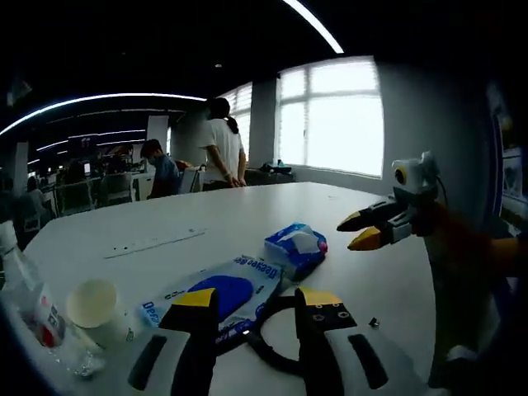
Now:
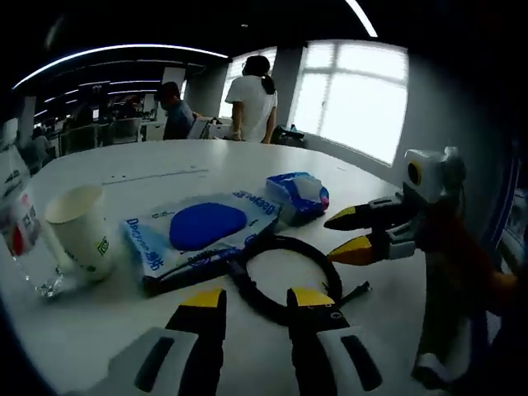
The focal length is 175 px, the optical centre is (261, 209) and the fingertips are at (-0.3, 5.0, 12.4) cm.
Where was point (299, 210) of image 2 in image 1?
[300, 266]
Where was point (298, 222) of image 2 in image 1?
[301, 276]
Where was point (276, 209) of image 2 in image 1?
[279, 272]
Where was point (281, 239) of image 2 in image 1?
[288, 300]
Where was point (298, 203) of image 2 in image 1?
[297, 259]
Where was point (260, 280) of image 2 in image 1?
[276, 343]
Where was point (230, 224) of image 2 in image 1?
[239, 296]
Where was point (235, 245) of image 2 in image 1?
[247, 317]
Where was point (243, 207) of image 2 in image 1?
[247, 275]
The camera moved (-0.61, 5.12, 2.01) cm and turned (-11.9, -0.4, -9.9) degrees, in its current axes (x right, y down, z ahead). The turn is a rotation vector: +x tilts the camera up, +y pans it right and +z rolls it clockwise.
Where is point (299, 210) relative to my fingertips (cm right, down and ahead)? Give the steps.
In image 1: (300, 266)
Lens distortion: too large to triangulate
Estimated depth ≈ 29.8 cm
Right of the camera = (x − centre x) × depth ÷ focal length = (299 − 261) × 29.8 ÷ 175 = 6.5 cm
Down from the camera = (y − centre y) × depth ÷ focal length = (210 − 209) × 29.8 ÷ 175 = 0.2 cm
Offset = (right, down, depth) − fingertips = (6.5, 0.2, 29.8) − (-0.3, 5.0, 12.4) = (6.8, -4.8, 17.4) cm
Between the fingers? no
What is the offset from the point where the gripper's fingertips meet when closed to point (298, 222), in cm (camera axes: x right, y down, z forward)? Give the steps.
In image 1: (301, 276)
Lens distortion: too large to triangulate
Estimated depth ≈ 31.7 cm
Right of the camera = (x − centre x) × depth ÷ focal length = (298 − 261) × 31.7 ÷ 175 = 6.7 cm
Down from the camera = (y − centre y) × depth ÷ focal length = (222 − 209) × 31.7 ÷ 175 = 2.4 cm
Offset = (right, down, depth) − fingertips = (6.7, 2.4, 31.7) − (-0.3, 5.0, 12.4) = (7.0, -2.6, 19.3) cm
Between the fingers? no
